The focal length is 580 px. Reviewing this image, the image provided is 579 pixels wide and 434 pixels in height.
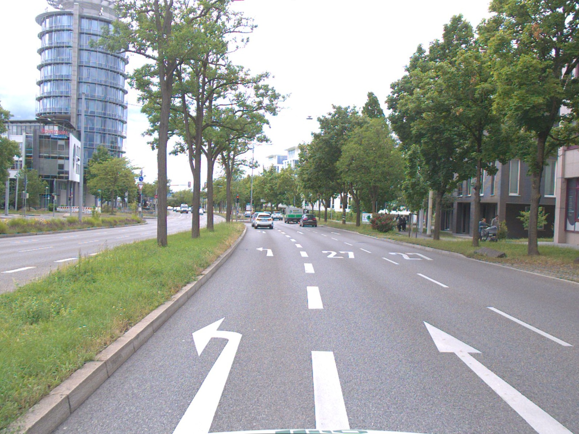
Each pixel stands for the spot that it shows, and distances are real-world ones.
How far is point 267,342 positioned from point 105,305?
2.05 metres

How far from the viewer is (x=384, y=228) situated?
1866 inches

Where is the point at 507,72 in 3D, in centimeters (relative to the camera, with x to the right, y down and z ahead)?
(680, -429, 1821)

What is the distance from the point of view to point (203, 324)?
781 cm

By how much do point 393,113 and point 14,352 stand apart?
29.2 meters

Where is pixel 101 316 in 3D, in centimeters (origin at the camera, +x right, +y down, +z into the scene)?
(-220, 111, 684)

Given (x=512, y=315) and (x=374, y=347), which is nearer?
(x=374, y=347)

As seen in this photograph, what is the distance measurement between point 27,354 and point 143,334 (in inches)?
76.2

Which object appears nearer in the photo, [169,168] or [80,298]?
[80,298]

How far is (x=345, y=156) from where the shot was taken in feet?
166

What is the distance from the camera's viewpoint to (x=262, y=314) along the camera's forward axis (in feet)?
28.8

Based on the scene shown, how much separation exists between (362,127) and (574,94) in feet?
120

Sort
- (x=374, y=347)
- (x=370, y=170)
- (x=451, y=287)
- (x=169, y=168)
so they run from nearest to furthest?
1. (x=374, y=347)
2. (x=451, y=287)
3. (x=169, y=168)
4. (x=370, y=170)

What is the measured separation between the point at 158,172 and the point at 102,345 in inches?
538

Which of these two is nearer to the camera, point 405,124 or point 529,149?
point 529,149

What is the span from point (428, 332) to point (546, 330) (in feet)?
5.51

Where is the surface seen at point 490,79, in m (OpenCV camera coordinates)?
(8.13, -5.29, 23.60)

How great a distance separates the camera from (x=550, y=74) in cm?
1851

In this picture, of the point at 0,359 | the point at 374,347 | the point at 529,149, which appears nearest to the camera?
the point at 0,359

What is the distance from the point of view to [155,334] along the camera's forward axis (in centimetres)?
712

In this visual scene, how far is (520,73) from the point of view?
59.4 feet

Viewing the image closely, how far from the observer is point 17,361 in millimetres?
4617

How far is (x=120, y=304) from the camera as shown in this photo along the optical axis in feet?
23.7
